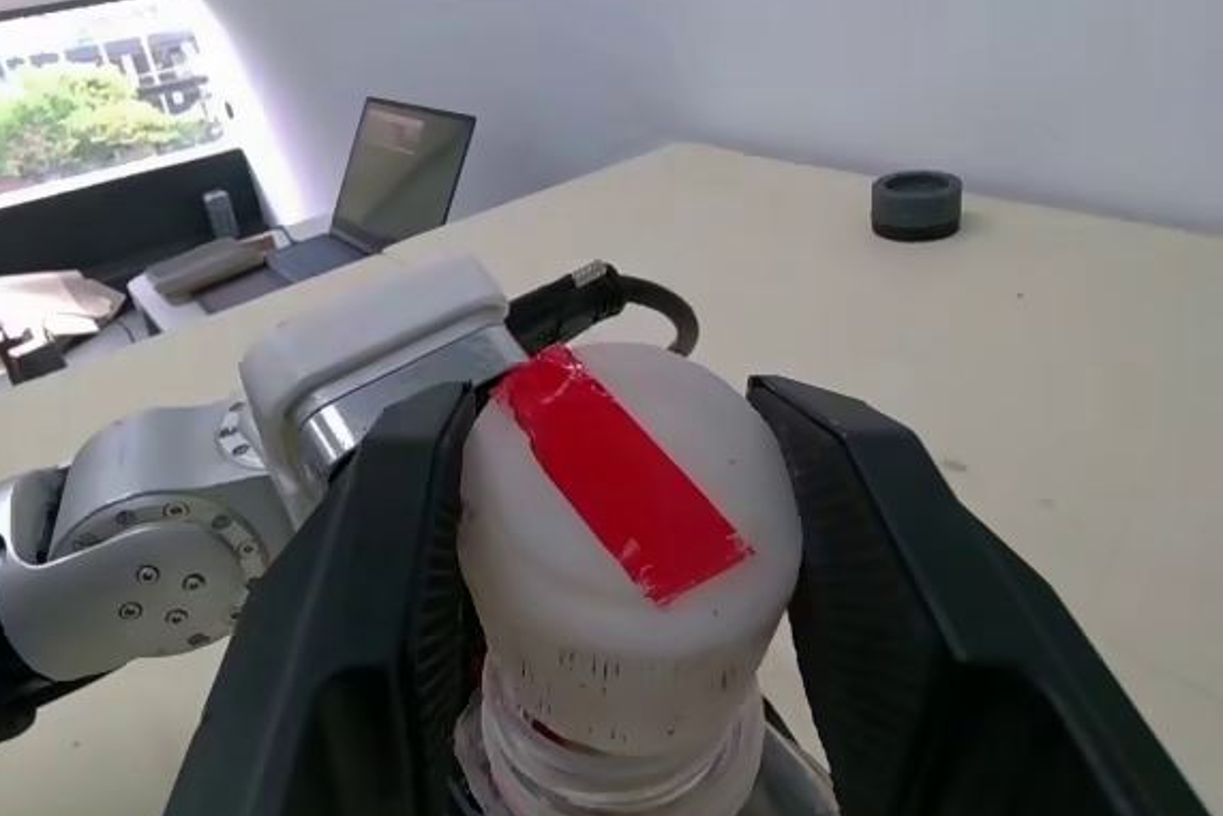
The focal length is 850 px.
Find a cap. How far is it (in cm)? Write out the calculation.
Location: (622, 497)
Edges: (629, 343), (629, 754)
Span in pixels = 754 - 343 = 411 px
True span ~ 4.2 cm
Depth = focal length * true span / span in pixels = 850 * 4.2 / 411 = 8.7 cm
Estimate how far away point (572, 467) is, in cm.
8.3
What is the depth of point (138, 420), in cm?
24.1
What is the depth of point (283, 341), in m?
0.144
